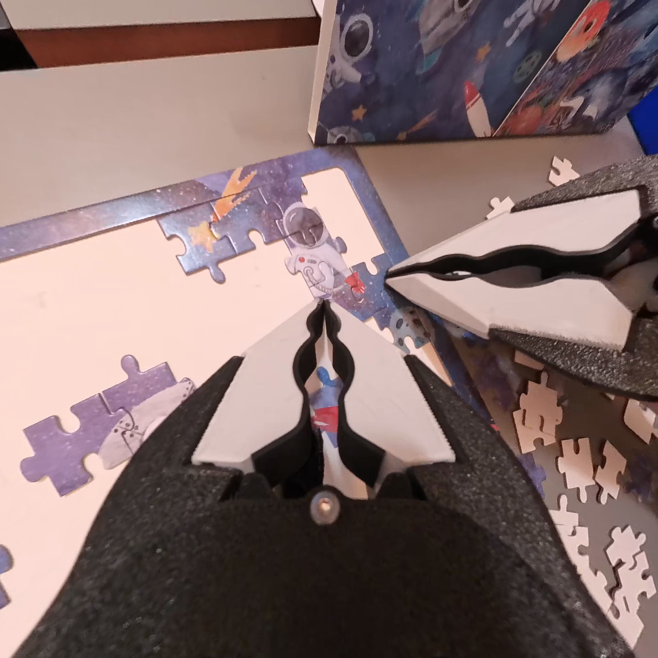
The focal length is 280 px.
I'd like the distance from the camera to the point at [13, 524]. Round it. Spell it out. eleven centimetres
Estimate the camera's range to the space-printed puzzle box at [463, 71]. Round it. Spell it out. sixteen centimetres
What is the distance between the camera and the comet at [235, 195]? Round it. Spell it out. fifteen centimetres
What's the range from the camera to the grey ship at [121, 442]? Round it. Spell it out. twelve centimetres
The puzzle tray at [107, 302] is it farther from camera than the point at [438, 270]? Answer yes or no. no
